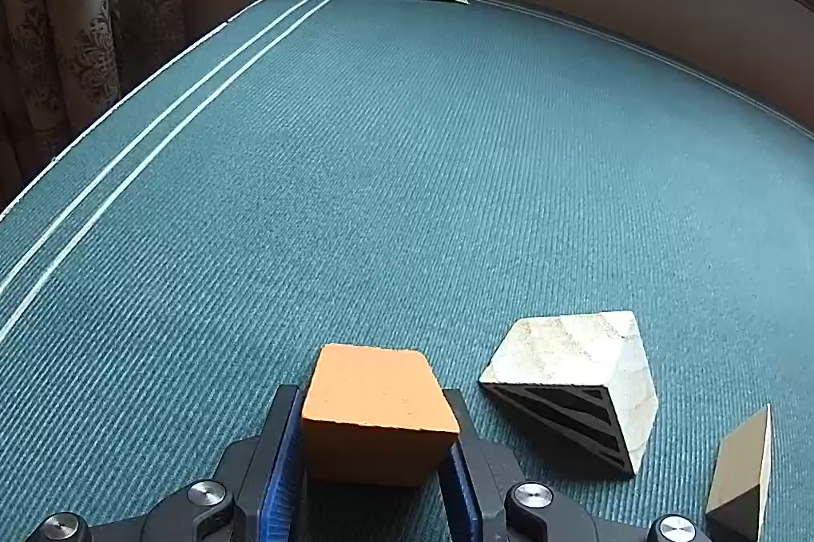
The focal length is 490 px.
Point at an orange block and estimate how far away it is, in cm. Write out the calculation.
Position in the image: (378, 423)
Endpoints: (301, 411), (456, 420)
Apparent size = √((456 − 301)² + (420 − 411)²) = 155 px
Actual size ≈ 3.1 cm
Distance from the camera = focal length × actual size ÷ apparent size = 490 × 3.1 ÷ 155 = 9.8 cm
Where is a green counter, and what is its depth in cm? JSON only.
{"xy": [446, 180], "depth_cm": 20.2}
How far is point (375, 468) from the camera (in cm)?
10.5
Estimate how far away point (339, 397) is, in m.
0.099
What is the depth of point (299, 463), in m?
0.103
